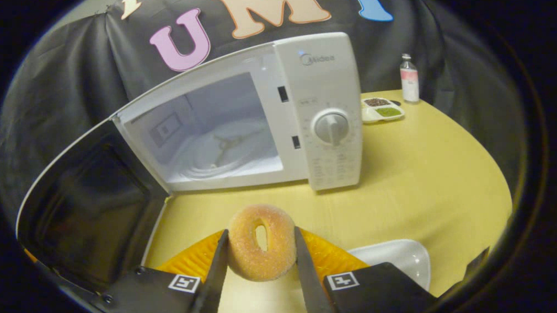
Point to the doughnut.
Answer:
(262,241)

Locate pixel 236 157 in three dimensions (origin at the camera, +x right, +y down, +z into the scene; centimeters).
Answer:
(-8.4, 0.3, 34.6)

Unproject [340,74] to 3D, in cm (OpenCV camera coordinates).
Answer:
(6.7, -9.7, 15.8)

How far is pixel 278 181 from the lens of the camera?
0.311 meters

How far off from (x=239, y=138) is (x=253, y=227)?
311 millimetres

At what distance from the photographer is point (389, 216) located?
0.676ft

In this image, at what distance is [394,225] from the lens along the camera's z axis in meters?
0.192

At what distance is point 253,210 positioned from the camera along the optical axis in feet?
0.459

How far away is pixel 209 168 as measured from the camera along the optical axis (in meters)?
0.331

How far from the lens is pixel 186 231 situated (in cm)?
26.5

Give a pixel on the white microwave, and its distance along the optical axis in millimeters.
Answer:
[331, 117], 188 millimeters

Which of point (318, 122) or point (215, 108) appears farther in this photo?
point (215, 108)

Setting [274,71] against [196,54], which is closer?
[274,71]

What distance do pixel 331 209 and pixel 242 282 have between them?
0.177 m

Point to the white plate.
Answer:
(397, 254)

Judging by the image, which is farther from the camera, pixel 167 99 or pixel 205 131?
pixel 205 131

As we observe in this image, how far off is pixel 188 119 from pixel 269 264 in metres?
0.453

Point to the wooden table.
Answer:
[418,178]

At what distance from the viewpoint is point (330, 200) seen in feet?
0.865

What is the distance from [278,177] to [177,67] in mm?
658

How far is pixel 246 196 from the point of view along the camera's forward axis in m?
0.315
